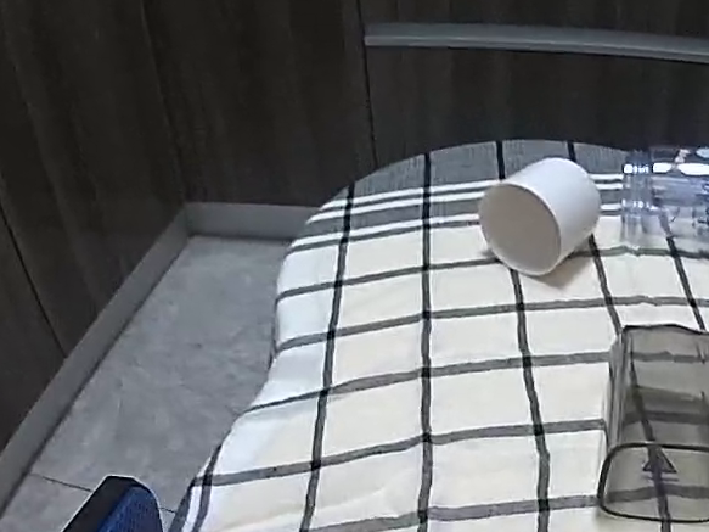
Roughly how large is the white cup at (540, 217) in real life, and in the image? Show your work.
Real span ≈ 8.6 cm
Opposite edges: (489, 247), (596, 187)
Apparent span = √((596 - 489)² + (247 - 187)²) = 123 px
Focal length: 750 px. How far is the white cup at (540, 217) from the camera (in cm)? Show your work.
Distance = focal length × real span / apparent span = 750 × 8.6 / 123 = 52.4 cm
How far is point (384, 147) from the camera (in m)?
1.238
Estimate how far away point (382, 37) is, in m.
1.120
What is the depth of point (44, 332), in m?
0.983
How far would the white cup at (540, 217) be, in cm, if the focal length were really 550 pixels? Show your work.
Distance = focal length × real span / apparent span = 550 × 8.6 / 123 = 38.5 cm
